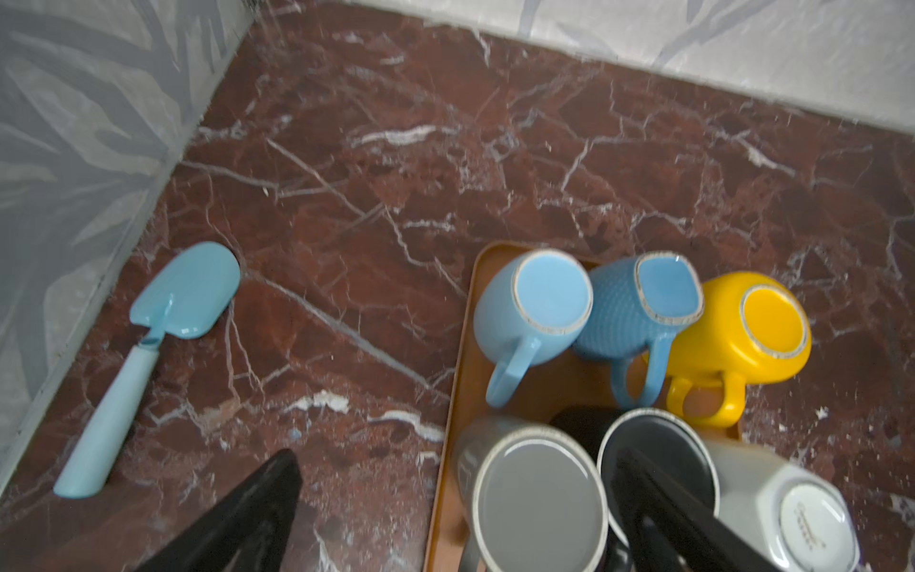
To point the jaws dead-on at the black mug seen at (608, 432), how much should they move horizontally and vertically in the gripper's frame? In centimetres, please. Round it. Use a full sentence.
The sideways and vertical offset from the gripper's axis to the black mug seen at (608, 432) is 10 cm right and 8 cm down.
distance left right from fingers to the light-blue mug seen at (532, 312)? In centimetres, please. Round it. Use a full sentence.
To line the gripper up with the light-blue mug seen at (532, 312), it needs to move 5 cm right.
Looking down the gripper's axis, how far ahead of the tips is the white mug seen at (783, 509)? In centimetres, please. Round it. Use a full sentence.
The approach depth from the fingertips to the white mug seen at (783, 509) is about 5 cm.
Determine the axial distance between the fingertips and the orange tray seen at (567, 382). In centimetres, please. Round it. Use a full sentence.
Moving straight along its axis, the tool tip reaches the level of the orange tray seen at (567, 382) after 17 cm.
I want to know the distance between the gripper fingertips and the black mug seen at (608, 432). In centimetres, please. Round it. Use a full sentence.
Right now, the black mug seen at (608, 432) is 15 cm from the gripper tips.
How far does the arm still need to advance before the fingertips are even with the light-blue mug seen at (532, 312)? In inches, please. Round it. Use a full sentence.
Measured along the approach axis, the fingertips are short of the light-blue mug seen at (532, 312) by 5 in.
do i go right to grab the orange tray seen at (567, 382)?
yes
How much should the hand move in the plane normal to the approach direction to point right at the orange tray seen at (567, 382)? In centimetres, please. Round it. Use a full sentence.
The sideways and vertical offset from the gripper's axis to the orange tray seen at (567, 382) is 11 cm right and 13 cm down.
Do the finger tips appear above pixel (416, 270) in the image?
No.
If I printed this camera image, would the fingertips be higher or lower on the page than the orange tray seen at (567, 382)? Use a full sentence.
The fingertips are lower in the camera image.
